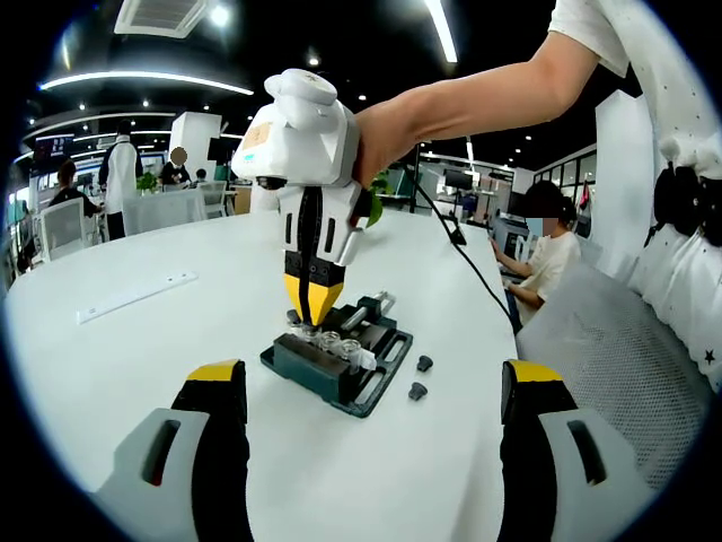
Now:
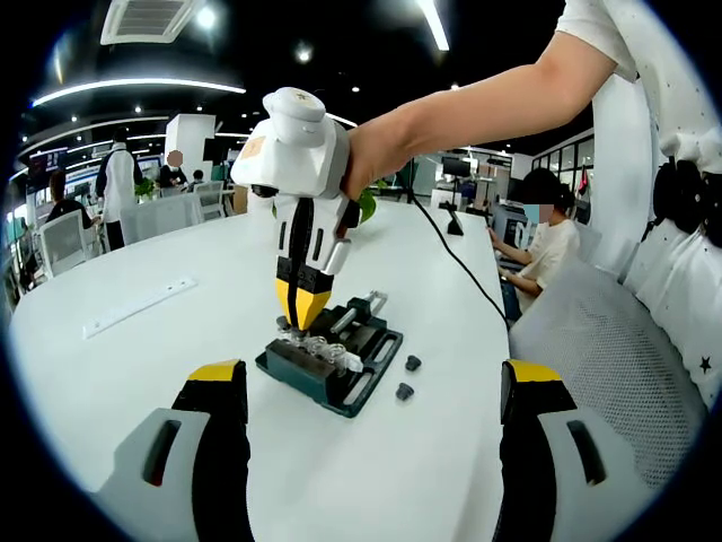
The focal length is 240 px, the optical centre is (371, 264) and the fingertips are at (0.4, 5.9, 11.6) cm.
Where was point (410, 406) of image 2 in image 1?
[422, 406]
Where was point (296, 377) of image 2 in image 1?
[305, 374]
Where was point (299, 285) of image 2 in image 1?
[311, 279]
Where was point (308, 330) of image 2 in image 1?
[320, 325]
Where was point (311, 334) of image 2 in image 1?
[323, 330]
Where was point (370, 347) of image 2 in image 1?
[381, 346]
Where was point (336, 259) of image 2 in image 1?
[351, 249]
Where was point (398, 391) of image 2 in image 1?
[412, 390]
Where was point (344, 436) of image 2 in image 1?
[353, 435]
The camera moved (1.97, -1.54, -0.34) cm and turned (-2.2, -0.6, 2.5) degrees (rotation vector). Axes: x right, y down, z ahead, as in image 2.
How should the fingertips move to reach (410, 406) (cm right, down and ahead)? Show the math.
Match in image 1: (422, 406)
Lens distortion: too large to triangulate
Depth by eye: about 21.9 cm
Right of the camera: about 4.1 cm
Down from the camera: about 15.0 cm
Offset = (right, down, depth) - fingertips = (4.1, 15.0, 21.9) - (0.4, 5.9, 11.6) = (3.7, 9.1, 10.3) cm
Would the fingertips close on that exact spot? no
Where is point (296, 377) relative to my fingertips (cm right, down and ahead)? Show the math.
Match in image 1: (305, 374)
Lens distortion: too large to triangulate
Depth by eye: about 21.4 cm
Right of the camera: about -7.6 cm
Down from the camera: about 11.5 cm
Offset = (right, down, depth) - fingertips = (-7.6, 11.5, 21.4) - (0.4, 5.9, 11.6) = (-8.0, 5.6, 9.8) cm
Would the fingertips close on that exact spot? no
